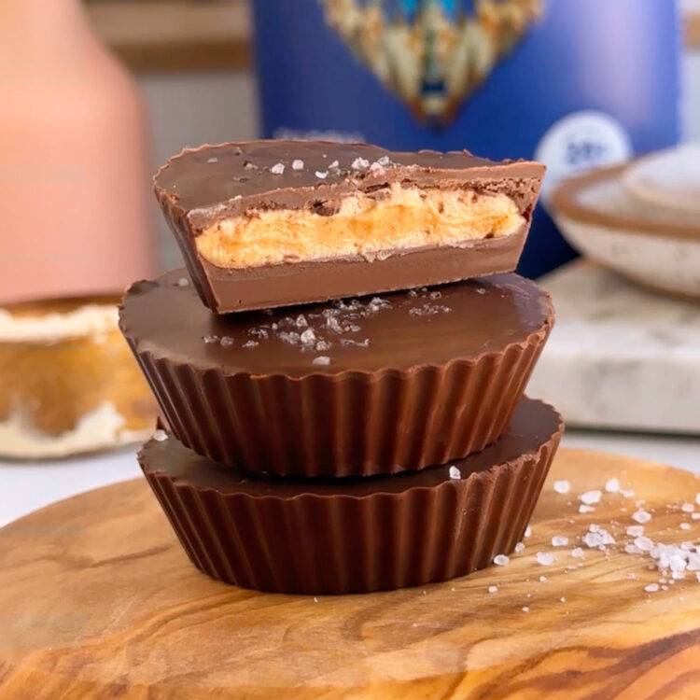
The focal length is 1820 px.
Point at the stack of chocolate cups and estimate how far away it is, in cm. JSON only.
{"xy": [344, 365], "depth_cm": 28.3}
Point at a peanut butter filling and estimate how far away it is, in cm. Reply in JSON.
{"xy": [361, 228], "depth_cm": 29.8}
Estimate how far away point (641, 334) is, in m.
0.41
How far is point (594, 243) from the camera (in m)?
0.43
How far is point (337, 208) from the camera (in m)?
0.29
